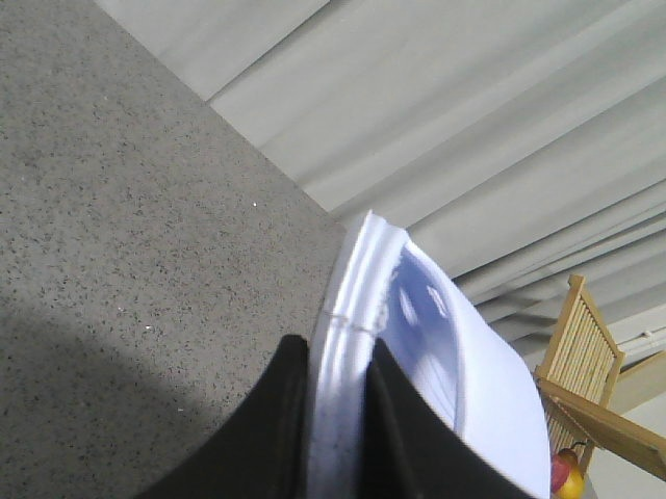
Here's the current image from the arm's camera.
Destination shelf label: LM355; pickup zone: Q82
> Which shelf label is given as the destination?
LM355
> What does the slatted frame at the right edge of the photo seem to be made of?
It seems to be made of wood.
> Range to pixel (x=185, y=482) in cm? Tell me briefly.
Estimated at 6.2 centimeters.
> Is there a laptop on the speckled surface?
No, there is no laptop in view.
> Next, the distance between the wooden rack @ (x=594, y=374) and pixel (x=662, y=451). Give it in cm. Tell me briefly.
About 36.2 centimeters.
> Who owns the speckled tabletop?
Can't tell from the photo.
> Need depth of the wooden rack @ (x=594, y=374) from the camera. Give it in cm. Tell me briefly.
Approximately 110.3 centimeters.
